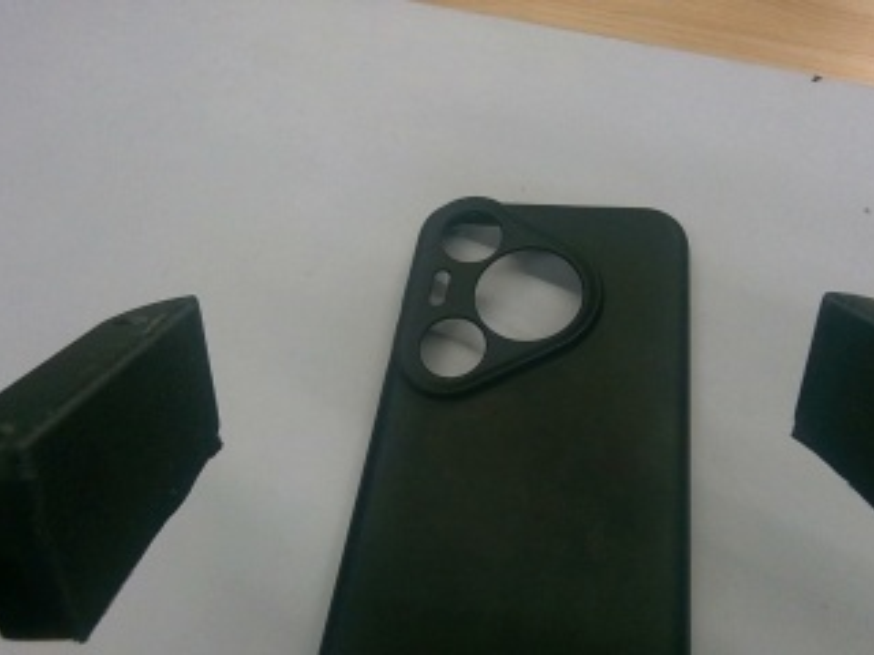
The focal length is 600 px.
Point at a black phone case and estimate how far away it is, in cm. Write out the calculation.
Position in the image: (533, 451)
Endpoints: (375, 425), (686, 425)
Apparent size = 686 - 375 = 311 px
Actual size ≈ 7.6 cm
Distance from the camera = focal length * actual size / apparent size = 600 * 7.6 / 311 = 14.7 cm
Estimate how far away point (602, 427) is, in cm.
14.3
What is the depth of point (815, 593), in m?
0.128
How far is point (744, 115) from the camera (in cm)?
19.6
